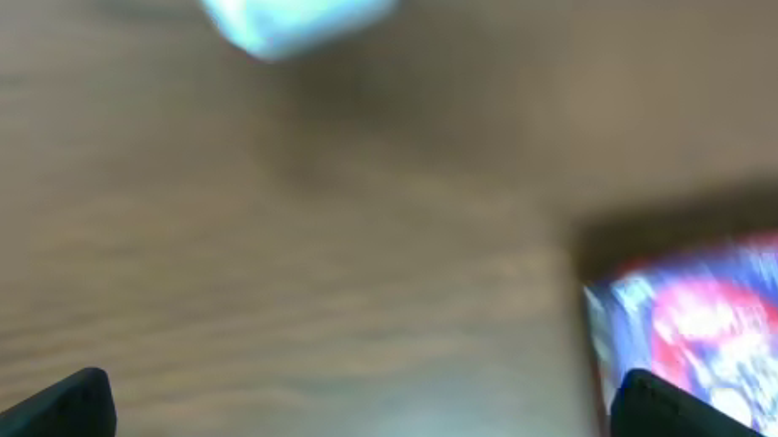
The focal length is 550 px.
[request] How far off is the purple pack from whoever took this picture, in centimeters? A rough figure will do.
[reply] 20 cm
[request] If I wanted my jaws lined up with the purple pack, how far would I slide sideways, in centimeters? A rough figure will do.
[reply] 15 cm right
